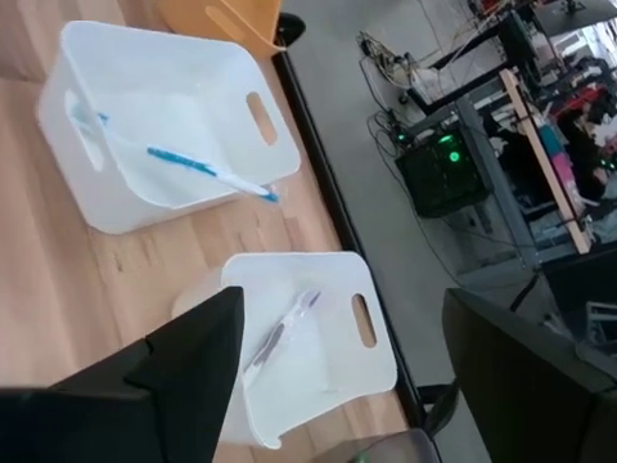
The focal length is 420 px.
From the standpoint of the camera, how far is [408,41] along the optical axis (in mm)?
4214

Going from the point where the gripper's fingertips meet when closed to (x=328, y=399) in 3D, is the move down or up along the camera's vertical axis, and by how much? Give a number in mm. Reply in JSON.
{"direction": "down", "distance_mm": 143}

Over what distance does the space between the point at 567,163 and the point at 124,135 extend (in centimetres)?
312.0

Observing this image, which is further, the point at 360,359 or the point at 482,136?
the point at 482,136

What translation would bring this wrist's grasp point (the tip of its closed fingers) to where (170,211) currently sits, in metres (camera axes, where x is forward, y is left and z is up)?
(0.198, 0.112, 0.034)

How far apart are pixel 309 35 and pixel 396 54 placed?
145.5cm

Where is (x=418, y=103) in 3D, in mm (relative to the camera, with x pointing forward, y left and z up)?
(3591, -941, 1097)

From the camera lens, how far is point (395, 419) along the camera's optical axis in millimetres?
523

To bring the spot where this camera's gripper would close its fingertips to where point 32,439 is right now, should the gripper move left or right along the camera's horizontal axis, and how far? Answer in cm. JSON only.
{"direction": "left", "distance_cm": 3.4}

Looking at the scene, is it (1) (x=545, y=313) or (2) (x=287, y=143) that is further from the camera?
(1) (x=545, y=313)

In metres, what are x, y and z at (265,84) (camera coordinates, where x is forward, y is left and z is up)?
(0.421, 0.044, 0.148)

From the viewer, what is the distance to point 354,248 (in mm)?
561

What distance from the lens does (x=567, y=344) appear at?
0.243 feet

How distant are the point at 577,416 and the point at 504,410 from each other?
2.0 cm

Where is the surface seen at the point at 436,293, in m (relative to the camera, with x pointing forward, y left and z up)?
(2.821, -0.862, -0.421)

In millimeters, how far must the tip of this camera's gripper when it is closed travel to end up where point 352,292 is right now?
341

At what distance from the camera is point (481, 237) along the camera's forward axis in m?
3.502

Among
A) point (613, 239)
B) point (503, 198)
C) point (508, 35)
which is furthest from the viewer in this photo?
point (613, 239)

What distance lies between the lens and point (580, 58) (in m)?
3.199

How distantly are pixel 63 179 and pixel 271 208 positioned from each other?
0.225 meters

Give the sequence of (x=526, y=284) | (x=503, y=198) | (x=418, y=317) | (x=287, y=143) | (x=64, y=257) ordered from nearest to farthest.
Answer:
1. (x=64, y=257)
2. (x=287, y=143)
3. (x=418, y=317)
4. (x=503, y=198)
5. (x=526, y=284)

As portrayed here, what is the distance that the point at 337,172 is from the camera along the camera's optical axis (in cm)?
243.6

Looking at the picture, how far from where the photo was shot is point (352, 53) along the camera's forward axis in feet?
10.623

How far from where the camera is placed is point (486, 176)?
9.252ft

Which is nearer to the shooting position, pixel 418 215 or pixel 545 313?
pixel 418 215

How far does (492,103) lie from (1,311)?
3537 mm

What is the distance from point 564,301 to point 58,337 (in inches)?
172.28
